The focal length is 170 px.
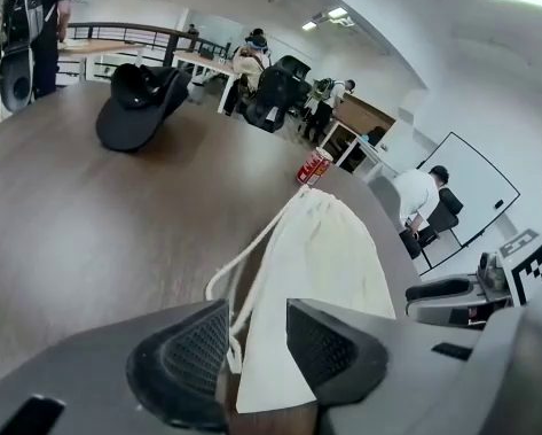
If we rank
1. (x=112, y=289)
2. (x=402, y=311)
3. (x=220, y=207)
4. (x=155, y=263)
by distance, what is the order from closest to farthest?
(x=112, y=289) → (x=155, y=263) → (x=220, y=207) → (x=402, y=311)

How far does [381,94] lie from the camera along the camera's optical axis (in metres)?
2.971

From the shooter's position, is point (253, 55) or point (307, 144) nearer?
point (253, 55)

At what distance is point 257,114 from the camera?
1670 millimetres

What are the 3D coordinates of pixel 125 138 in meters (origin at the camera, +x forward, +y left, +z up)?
(0.212, 0.236, 0.130)

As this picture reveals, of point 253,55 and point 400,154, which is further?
point 400,154

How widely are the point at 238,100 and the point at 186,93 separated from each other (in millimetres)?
1812

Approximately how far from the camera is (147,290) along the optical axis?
0.138 m

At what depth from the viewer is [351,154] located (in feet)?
11.084

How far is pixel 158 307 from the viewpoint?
136mm

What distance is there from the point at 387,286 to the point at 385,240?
0.585ft

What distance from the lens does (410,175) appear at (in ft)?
4.010

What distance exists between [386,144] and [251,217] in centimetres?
343.7

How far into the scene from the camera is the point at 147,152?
247mm

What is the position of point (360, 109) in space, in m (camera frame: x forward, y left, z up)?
(3.477, -2.146, 2.527)

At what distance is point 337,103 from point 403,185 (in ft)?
8.968

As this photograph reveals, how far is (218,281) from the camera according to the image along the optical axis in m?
0.180

